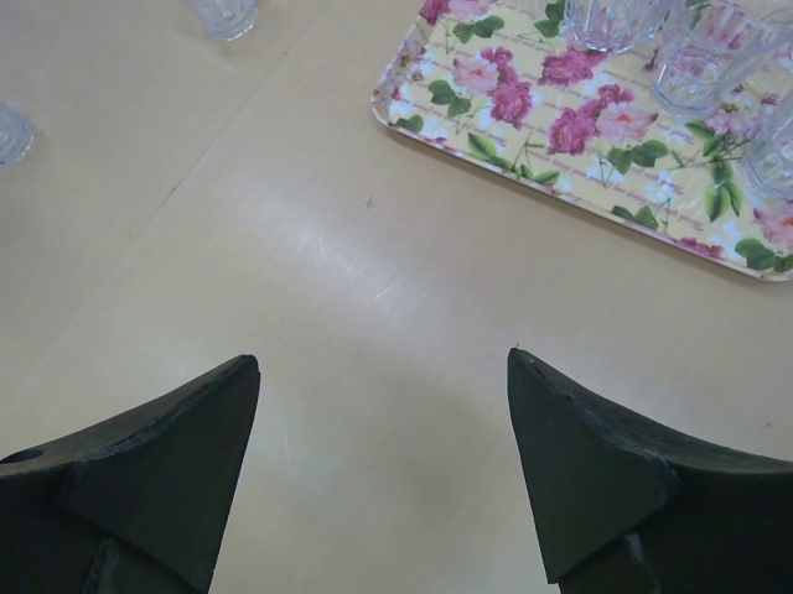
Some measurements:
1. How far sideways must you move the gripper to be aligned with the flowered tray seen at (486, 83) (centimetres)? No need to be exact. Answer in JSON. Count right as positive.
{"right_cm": 7}
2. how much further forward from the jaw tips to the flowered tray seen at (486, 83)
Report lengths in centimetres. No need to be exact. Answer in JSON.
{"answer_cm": 26}
